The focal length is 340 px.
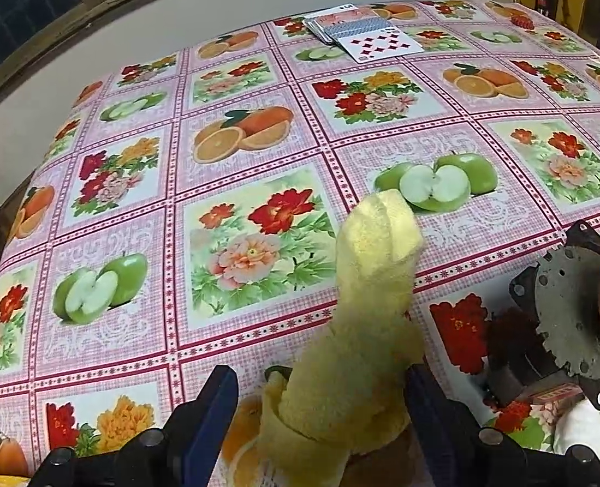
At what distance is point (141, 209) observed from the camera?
24.2 cm

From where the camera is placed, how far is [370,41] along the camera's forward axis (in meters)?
0.34

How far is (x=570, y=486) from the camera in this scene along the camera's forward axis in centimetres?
4.2

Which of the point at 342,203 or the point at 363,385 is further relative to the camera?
the point at 342,203

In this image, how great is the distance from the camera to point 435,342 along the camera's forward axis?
0.483 ft

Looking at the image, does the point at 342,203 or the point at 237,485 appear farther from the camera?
the point at 342,203

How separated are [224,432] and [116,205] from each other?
223 millimetres

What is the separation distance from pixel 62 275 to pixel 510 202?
32.4 cm

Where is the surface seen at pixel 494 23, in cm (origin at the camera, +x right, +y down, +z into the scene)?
(29.2, -36.1, 38.0)

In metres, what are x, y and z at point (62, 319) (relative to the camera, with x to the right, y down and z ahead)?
(-0.170, 0.048, 0.192)

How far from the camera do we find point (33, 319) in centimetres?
19.4

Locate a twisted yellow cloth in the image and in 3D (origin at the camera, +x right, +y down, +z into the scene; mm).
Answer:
[364,319], at (24, 28, 123)

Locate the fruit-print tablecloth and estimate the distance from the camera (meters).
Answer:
(238, 248), 0.203 meters

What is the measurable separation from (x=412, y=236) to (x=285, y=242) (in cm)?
7.5

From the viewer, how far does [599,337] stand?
0.266 feet

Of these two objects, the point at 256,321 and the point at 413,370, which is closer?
the point at 413,370

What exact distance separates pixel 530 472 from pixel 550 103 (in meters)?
0.34

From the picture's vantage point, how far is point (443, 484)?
0.06 meters

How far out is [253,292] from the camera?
0.18 metres
